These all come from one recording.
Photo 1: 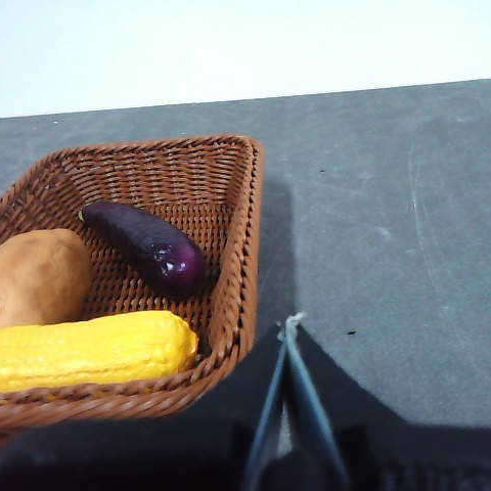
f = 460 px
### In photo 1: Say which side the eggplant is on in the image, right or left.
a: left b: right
a

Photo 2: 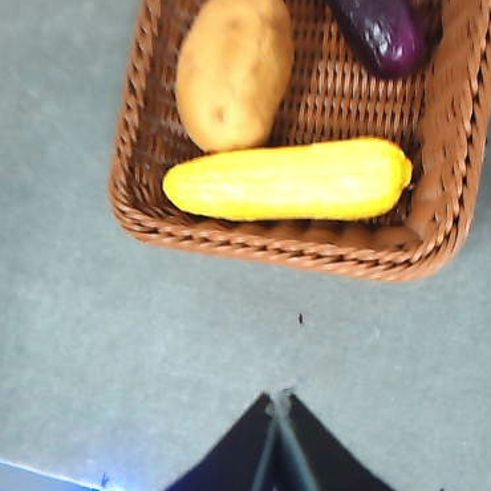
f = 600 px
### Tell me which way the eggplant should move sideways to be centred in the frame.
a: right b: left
b

